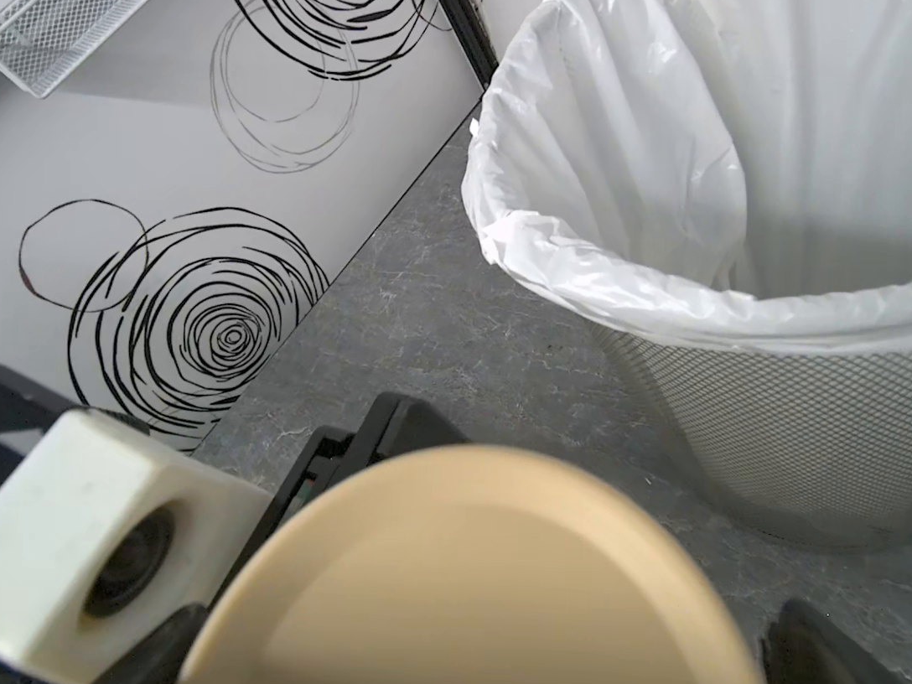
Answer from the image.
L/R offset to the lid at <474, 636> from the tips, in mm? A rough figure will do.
left by 3 millimeters
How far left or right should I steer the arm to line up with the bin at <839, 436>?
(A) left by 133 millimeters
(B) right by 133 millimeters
(B)
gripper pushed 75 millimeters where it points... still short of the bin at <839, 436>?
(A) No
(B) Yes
(B)
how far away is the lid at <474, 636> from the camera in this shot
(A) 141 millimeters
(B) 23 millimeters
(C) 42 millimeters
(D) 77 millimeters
(D)
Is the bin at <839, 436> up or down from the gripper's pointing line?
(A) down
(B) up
(A)
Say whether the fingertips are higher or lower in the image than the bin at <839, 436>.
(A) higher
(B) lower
(B)
